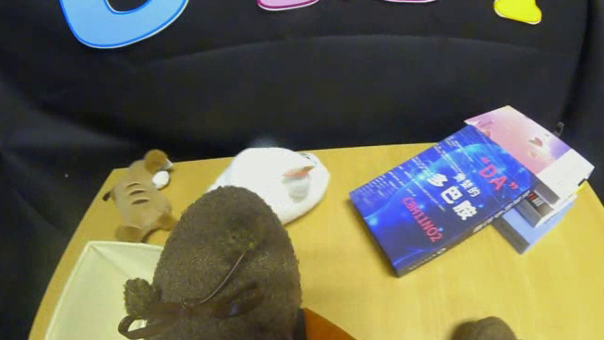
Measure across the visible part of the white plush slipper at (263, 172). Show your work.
Actual size ≈ 15.5 cm
Edge pixels: (232, 158), (321, 200)
Apparent size = √((321 - 232)² + (200 - 158)²) = 98 px
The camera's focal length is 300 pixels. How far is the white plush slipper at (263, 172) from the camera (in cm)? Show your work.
Depth = focal length · actual size / apparent size = 300 · 15.5 / 98 = 47.4 cm
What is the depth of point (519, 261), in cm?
35.9
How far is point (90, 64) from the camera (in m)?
0.53
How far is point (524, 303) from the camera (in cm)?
30.8
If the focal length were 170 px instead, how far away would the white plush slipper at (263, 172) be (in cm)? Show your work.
Depth = focal length · actual size / apparent size = 170 · 15.5 / 98 = 26.9 cm
